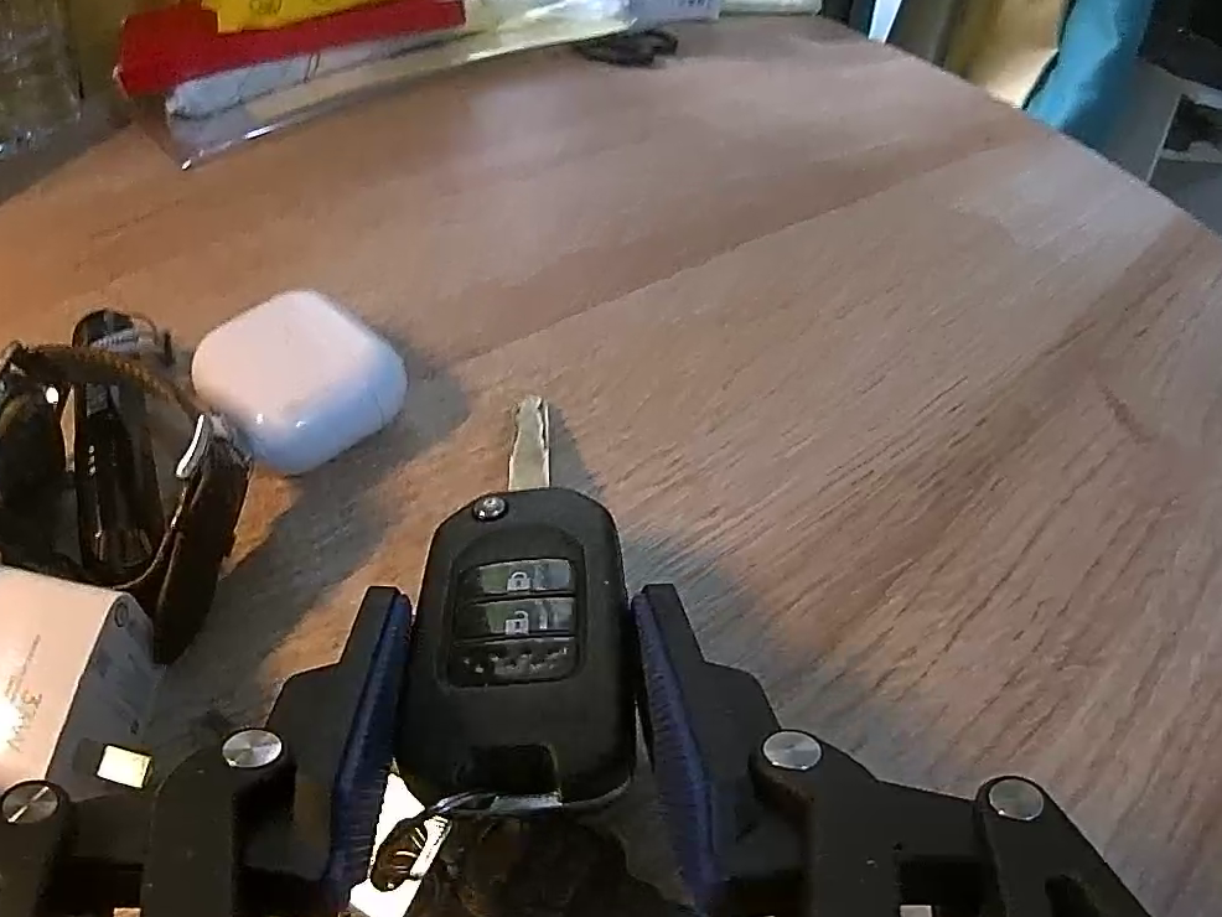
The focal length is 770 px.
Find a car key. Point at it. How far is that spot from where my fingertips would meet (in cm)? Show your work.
Where the fingertips would meet: pixel (524, 615), depth: about 12.9 cm
Car key: pixel (518, 669), depth: about 10.7 cm
Forward = object depth - fingertip depth = 10.7 - 12.9 = -2.2 cm
Right of the fingertips: about -0.1 cm
Down from the fingertips: about 0.2 cm
Distance = sqrt(forward^2 + right^2 + down^2) = sqrt((-2.2)^2 + (-0.1)^2 + 0.2^2) = 2.2 cm
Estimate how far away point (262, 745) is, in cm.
7.5
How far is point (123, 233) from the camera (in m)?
0.27
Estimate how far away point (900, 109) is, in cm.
34.2
